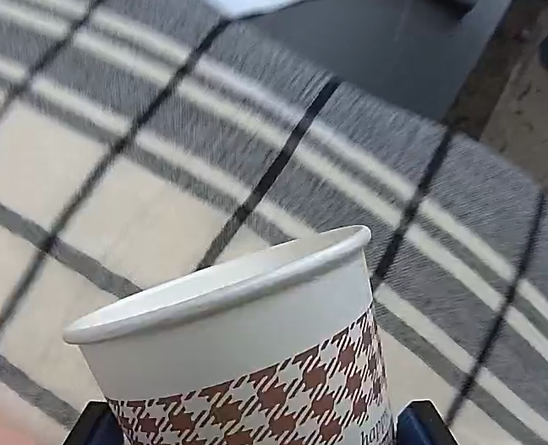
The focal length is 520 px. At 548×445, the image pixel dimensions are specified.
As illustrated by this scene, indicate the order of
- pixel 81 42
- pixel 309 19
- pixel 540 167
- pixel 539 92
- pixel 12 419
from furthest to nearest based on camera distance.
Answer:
pixel 539 92 > pixel 540 167 > pixel 309 19 > pixel 81 42 > pixel 12 419

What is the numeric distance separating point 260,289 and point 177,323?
0.015m

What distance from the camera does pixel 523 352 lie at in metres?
0.226

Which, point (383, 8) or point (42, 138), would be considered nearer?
point (42, 138)

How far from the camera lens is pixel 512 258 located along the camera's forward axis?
9.47 inches

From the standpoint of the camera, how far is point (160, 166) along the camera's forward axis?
22.4 centimetres

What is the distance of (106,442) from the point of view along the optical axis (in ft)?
0.324

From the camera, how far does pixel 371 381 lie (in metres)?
0.099

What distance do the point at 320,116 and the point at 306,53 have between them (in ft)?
0.466

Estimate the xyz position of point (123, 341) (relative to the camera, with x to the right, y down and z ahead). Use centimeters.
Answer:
(-2.6, 2.0, 8.6)

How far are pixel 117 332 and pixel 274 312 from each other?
1.07 inches

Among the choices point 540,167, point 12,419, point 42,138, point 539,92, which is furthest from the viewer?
point 539,92

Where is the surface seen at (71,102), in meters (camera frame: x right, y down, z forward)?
(-0.094, -0.058, 0.228)

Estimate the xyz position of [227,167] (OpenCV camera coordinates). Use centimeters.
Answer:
(-2.1, -2.5, 22.9)

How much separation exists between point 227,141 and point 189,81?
0.037 meters

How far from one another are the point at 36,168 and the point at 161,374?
16.3 cm

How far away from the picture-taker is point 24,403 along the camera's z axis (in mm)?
181

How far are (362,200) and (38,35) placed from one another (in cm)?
18.3

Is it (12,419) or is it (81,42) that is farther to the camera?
(81,42)

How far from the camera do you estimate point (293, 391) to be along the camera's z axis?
0.285 ft

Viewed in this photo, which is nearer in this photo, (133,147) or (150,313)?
(150,313)

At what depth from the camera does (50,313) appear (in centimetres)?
19.5

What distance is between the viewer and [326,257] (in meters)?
0.091
